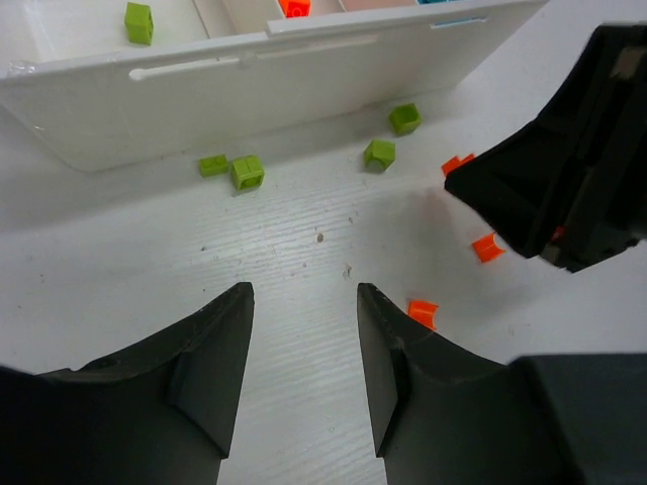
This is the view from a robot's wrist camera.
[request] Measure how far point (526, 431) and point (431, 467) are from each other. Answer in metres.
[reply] 0.03m
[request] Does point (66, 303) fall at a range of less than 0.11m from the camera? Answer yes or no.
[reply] no
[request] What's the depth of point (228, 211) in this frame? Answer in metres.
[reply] 0.24m
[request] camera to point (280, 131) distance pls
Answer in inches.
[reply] 10in
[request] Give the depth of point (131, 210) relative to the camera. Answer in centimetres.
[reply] 22cm
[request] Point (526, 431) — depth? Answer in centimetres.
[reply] 4cm
